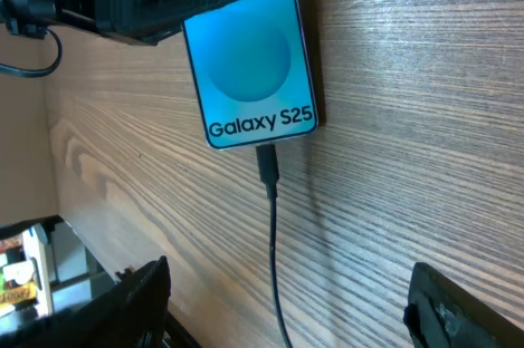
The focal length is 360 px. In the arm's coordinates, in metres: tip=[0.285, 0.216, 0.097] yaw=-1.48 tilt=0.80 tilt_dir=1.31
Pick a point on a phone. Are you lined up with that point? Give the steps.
Phone: pixel (244, 37)
Spot straight below the gripper: (449, 190)
Gap right in the picture ~ -0.112 m
Gap up in the picture ~ 0.076 m
Picture right, in the arm's axes = (cos(yaw), sin(yaw)) = (cos(-1.48), sin(-1.48)) = (0.091, -0.996)
Picture up, in the arm's axes = (-sin(yaw), cos(yaw)) = (0.996, 0.091)
Move = gap right * picture right + gap up * picture up = -0.112 * (0.091, -0.996) + 0.076 * (0.996, 0.091) = (0.066, 0.118) m
Goal = tip + move = (0.285, 0.216) + (0.066, 0.118) = (0.351, 0.334) m
Length of the move = sqrt(0.066**2 + 0.118**2) = 0.135 m
Lined up (within 0.02 m)? 0.135 >= 0.02, so no
